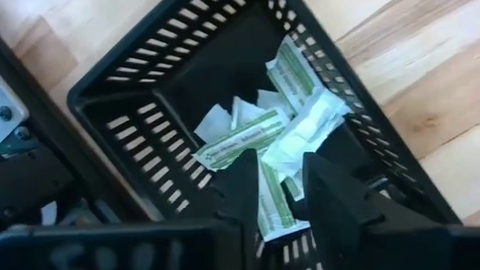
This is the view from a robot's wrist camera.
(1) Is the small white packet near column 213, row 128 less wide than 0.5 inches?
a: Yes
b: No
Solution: b: No
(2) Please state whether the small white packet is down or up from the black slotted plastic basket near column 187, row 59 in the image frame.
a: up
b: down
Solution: b: down
